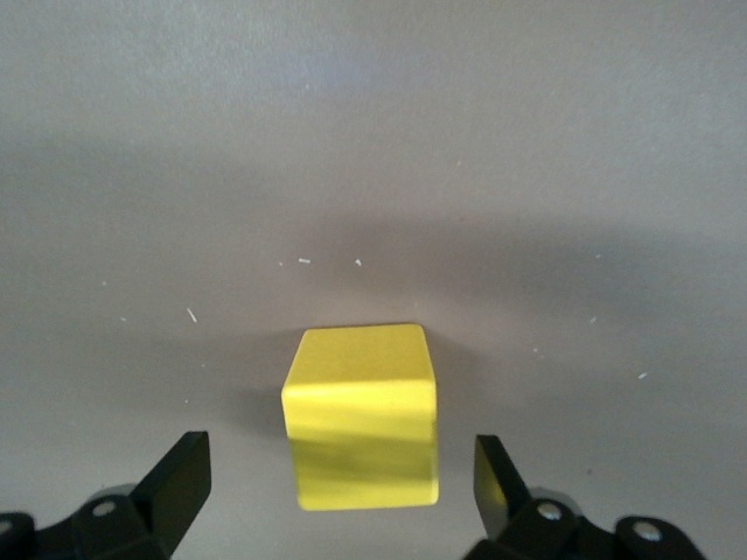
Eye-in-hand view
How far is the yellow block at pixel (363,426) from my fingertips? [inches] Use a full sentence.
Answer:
From the end effector fingertips to the yellow block at pixel (363,426) it is 1.0in.
